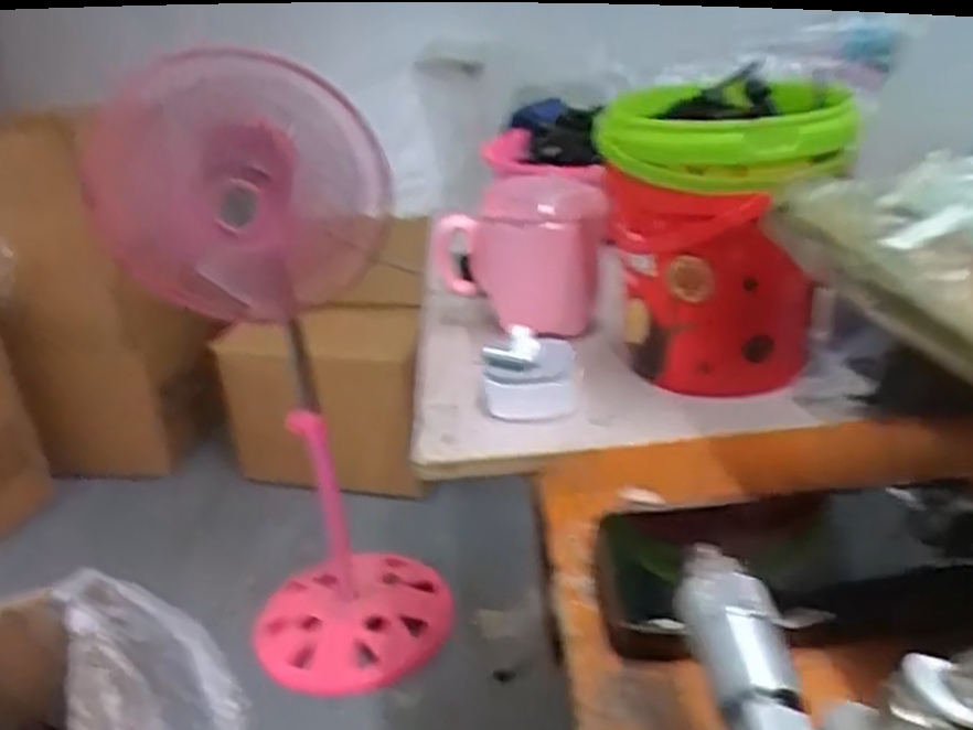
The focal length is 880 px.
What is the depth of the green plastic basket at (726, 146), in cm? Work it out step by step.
Endpoints: (594, 144), (858, 131)
Physical span ≈ 13.7 cm
Span in pixels = sqrt((858 - 594)^2 + (144 - 131)^2) = 264 px
Distance = focal length * physical span / span in pixels = 880 * 13.7 / 264 = 45.7 cm
